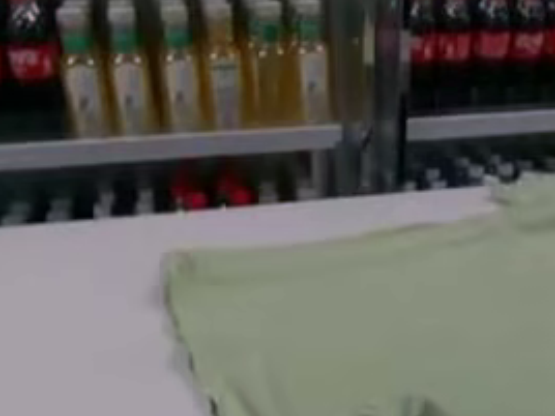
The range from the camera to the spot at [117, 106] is 114 centimetres.
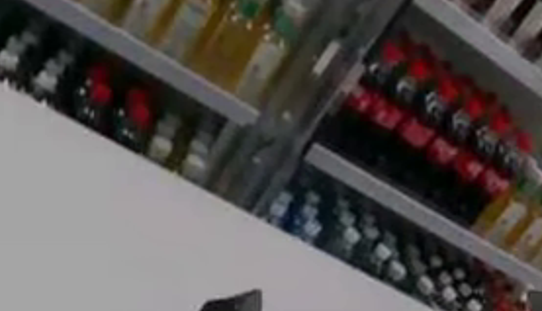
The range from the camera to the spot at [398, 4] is 103 centimetres.
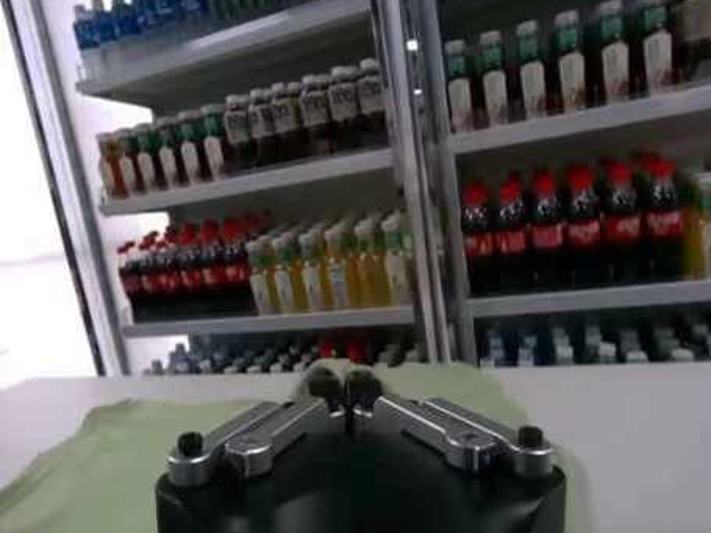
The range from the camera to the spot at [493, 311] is 114 centimetres.
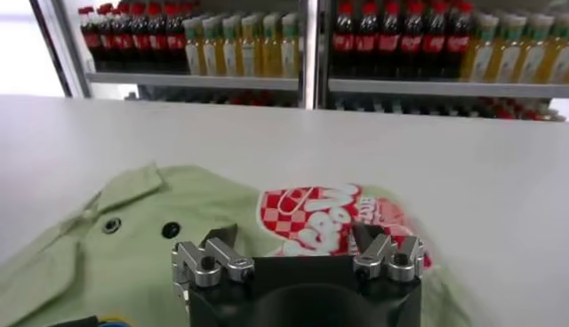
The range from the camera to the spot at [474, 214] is 29 centimetres.
